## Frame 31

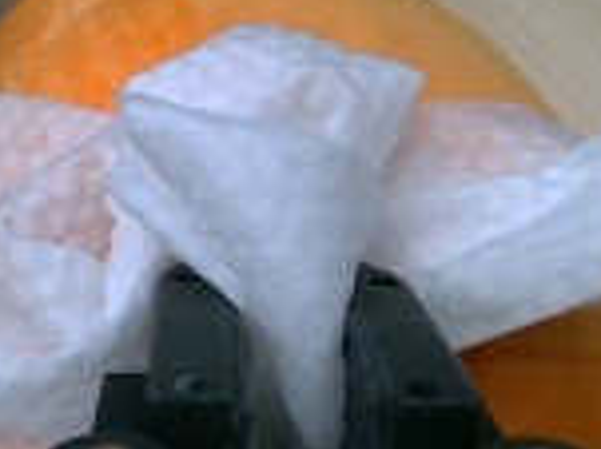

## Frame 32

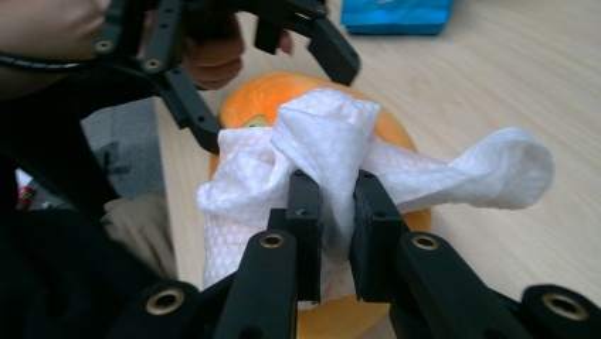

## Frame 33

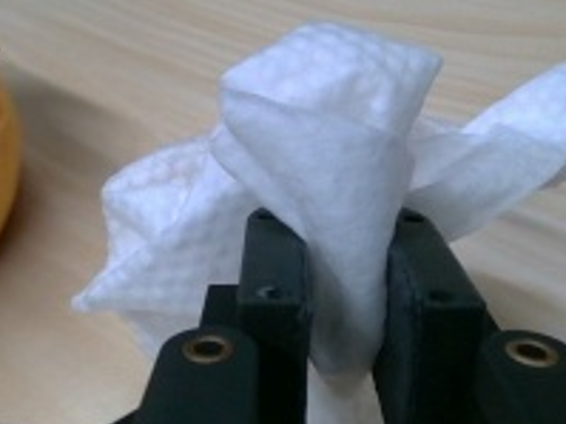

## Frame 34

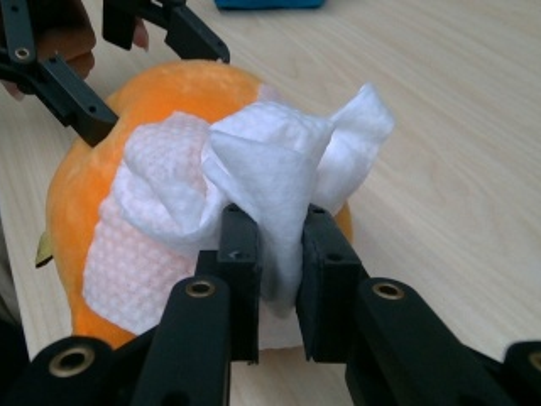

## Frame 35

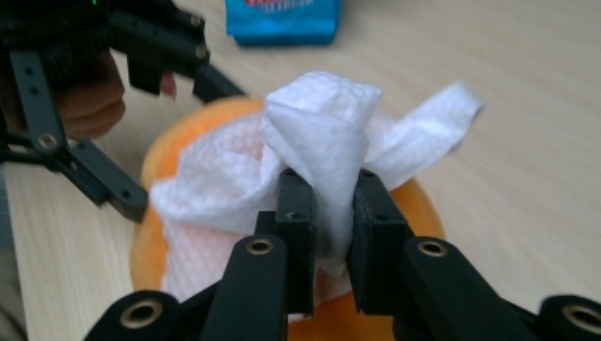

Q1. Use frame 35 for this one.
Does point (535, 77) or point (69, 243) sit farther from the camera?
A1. Point (535, 77)

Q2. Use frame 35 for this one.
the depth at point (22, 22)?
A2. Around 5.5 inches

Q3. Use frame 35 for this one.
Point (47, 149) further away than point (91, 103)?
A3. No

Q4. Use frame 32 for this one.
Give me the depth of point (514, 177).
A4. Around 3.5 inches

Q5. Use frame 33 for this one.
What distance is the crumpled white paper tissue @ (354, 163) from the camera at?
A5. Around 3.4 inches

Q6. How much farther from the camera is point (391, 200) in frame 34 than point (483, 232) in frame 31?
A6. 4.6 inches

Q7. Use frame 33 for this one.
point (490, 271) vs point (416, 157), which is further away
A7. Point (490, 271)

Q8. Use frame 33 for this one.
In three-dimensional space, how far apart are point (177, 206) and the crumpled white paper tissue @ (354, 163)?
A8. Around 1.2 inches

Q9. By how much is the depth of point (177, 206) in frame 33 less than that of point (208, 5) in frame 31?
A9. 1.2 inches

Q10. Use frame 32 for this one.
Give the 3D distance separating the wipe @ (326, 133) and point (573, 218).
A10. Around 7.7 inches

